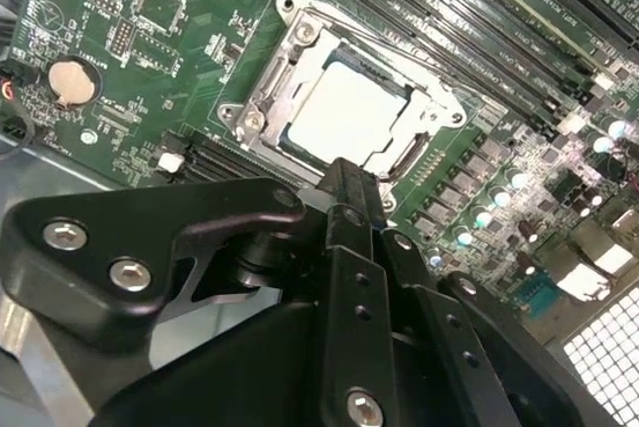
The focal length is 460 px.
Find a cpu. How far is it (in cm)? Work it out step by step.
Position in the image: (348, 112)
Edges: (322, 160), (368, 78)
Size in the image = √((368 - 322)² + (160 - 78)²) = 94 px
True size ≈ 4.4 cm
Distance from the camera = focal length × true size / size in the image = 460 × 4.4 / 94 = 21.5 cm
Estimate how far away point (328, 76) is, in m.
0.205
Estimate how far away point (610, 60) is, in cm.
20.9
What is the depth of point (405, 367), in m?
0.085
